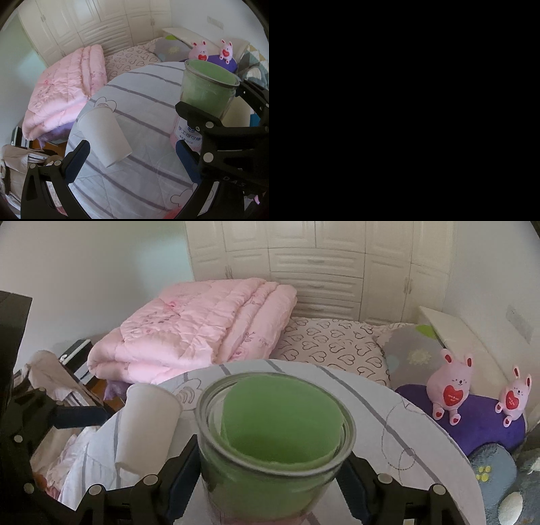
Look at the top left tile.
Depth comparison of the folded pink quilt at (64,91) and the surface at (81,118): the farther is the folded pink quilt at (64,91).
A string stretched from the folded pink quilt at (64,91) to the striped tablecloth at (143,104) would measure 25.8 inches.
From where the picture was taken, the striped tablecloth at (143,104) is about 8.8 inches away.
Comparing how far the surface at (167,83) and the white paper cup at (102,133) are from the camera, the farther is the surface at (167,83).
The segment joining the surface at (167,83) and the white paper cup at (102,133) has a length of 7.5 inches.
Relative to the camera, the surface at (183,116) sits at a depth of 3.9 inches.
